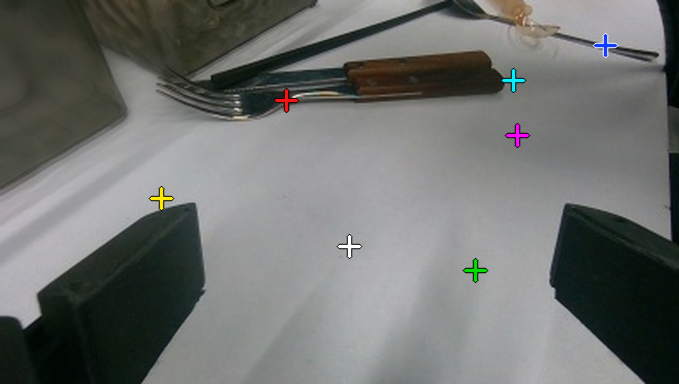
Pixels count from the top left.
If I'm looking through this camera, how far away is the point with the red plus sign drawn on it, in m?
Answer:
0.207
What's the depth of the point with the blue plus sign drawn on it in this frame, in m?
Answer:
0.291
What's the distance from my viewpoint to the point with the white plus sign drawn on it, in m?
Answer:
0.155
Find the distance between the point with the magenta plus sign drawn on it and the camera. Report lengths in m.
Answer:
0.211
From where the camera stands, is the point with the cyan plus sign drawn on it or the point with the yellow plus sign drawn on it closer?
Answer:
point with the yellow plus sign drawn on it
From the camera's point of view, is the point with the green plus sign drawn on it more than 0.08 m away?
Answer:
yes
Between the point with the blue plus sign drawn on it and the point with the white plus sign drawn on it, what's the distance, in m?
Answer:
0.292
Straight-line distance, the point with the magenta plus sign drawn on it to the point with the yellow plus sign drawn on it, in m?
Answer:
0.195
